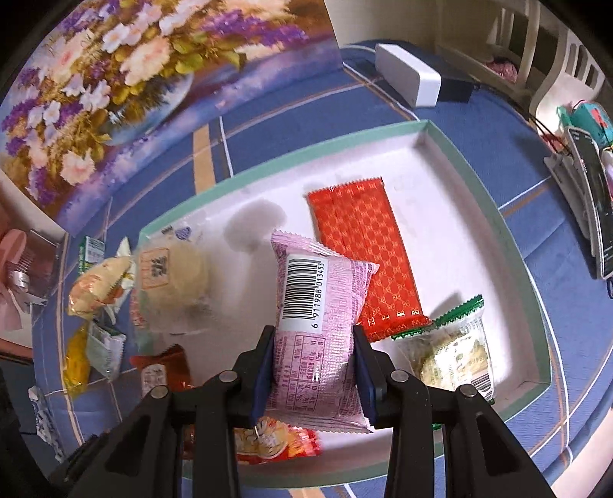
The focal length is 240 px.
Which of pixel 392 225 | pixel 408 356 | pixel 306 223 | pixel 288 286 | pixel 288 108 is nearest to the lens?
pixel 288 286

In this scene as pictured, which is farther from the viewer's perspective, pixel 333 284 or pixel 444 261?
pixel 444 261

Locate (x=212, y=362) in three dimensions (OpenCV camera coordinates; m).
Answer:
(-0.075, 0.073, 0.160)

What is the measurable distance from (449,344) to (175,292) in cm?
17.6

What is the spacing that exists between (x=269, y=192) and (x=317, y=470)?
0.732 ft

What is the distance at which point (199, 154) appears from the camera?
245 mm

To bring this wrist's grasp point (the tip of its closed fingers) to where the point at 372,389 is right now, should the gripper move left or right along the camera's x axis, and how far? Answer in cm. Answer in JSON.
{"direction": "right", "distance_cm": 2.0}

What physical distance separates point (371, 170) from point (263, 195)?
9.5cm

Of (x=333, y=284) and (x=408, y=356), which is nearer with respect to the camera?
(x=333, y=284)

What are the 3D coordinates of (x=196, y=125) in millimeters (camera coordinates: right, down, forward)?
(-162, -205, 261)

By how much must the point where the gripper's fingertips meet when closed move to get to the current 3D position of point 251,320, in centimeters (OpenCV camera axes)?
(-4.3, 0.1, 3.5)

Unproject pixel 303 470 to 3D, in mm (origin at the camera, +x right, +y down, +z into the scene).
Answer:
(-5, 141, 120)

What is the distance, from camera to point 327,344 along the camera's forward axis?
9.5 centimetres

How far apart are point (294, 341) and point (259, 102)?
30.8 centimetres

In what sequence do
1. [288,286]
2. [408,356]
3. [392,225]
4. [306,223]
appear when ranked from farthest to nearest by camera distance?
[306,223] → [392,225] → [408,356] → [288,286]

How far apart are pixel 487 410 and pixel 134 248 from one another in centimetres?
32.9

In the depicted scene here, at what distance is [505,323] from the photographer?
122 mm

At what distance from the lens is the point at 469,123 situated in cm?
18.0

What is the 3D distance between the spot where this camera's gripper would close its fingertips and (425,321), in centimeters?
7.0

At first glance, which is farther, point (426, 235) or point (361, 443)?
point (426, 235)

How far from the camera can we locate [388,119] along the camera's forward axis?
0.199m

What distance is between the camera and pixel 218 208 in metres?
0.195

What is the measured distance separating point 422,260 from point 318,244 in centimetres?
7.8

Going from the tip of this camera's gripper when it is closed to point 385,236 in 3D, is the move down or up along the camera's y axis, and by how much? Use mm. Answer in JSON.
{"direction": "up", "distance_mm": 58}

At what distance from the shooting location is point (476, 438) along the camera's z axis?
1.62 inches

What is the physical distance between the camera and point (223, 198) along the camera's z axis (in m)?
0.189

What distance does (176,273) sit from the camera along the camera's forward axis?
0.143m
